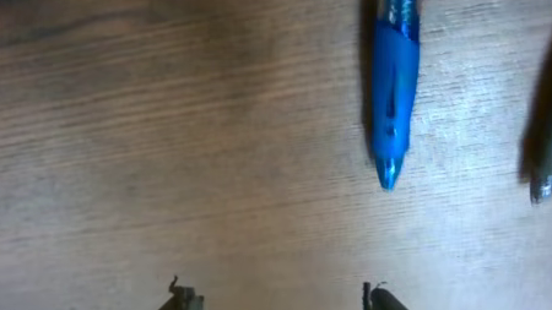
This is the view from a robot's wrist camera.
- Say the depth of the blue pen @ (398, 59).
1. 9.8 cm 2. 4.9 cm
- 1.
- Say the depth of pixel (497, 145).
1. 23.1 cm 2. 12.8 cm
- 2.
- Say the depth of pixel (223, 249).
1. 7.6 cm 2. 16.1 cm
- 2.
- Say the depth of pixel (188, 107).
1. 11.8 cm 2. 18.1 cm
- 1.
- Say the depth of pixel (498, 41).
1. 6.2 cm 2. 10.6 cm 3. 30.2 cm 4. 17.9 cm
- 2.
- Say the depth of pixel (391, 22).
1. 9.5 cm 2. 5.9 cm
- 1.
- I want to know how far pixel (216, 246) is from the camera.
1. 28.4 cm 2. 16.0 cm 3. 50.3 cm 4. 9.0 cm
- 2.
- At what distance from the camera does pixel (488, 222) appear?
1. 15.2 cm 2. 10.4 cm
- 1.
